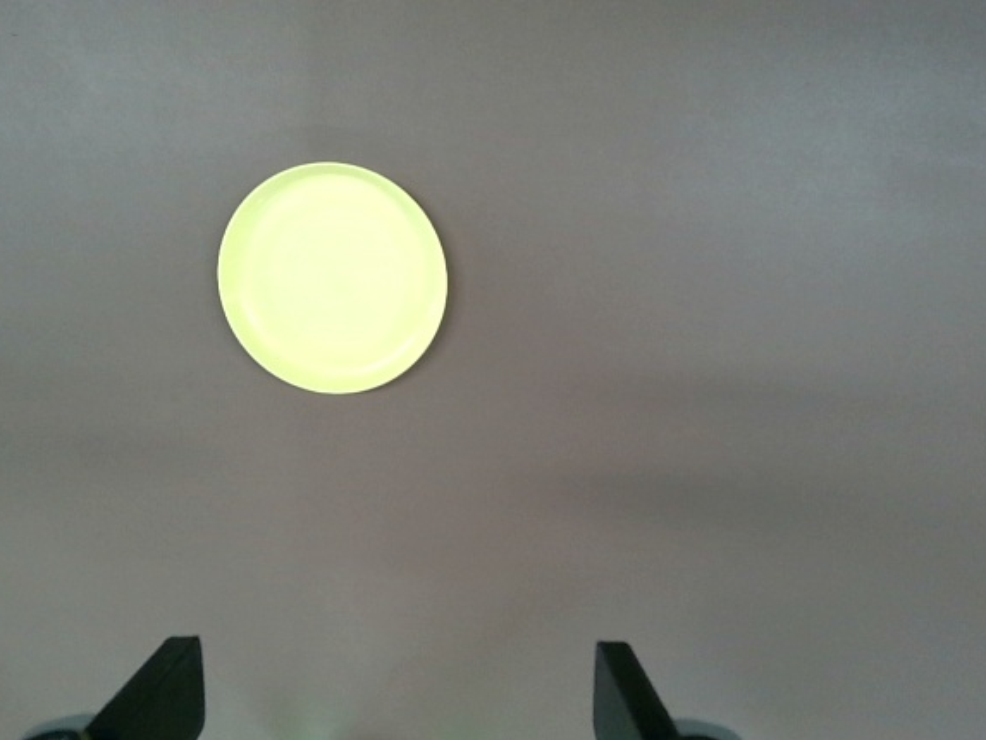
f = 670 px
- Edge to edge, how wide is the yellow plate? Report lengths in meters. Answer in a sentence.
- I'd put it at 0.18 m.
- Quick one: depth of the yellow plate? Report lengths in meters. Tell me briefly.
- 0.54 m.
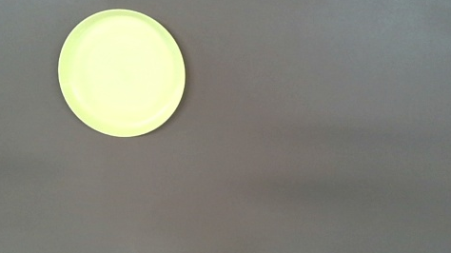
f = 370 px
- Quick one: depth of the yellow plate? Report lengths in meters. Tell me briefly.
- 0.54 m.
